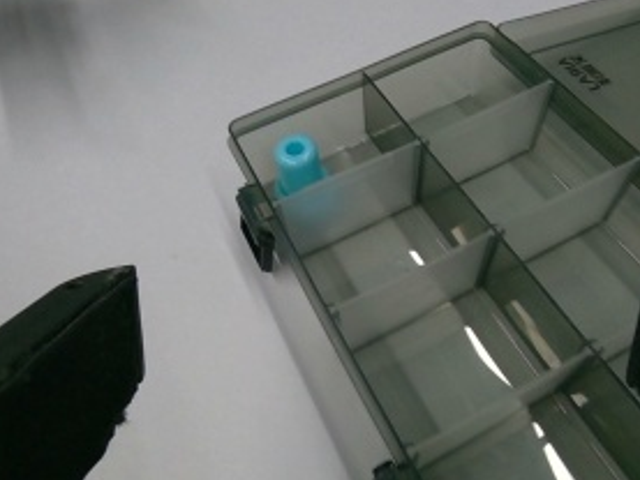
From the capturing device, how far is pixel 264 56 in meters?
0.30

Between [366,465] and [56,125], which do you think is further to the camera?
[56,125]

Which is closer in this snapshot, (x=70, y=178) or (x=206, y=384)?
(x=206, y=384)

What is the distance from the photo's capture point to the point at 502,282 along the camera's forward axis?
0.18 meters

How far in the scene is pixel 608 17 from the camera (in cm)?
25.8

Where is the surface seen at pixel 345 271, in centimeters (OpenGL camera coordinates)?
(1.1, -1.3, -21.5)

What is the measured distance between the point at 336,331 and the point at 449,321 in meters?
0.06

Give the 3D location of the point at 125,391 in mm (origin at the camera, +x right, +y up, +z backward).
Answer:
(-31, -24, -81)

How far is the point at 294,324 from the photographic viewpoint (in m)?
0.21

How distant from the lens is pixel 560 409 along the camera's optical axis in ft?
0.57

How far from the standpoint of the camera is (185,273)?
0.23 metres

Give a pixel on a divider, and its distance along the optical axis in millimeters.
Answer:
(354, 195), 203 millimeters

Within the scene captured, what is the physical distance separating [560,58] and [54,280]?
0.867 ft

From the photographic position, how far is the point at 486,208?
0.730 feet

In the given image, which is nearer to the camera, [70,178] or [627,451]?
[627,451]

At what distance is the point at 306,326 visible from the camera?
0.20 m

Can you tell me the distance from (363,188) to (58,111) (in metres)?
0.20

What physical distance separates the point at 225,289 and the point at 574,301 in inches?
5.63
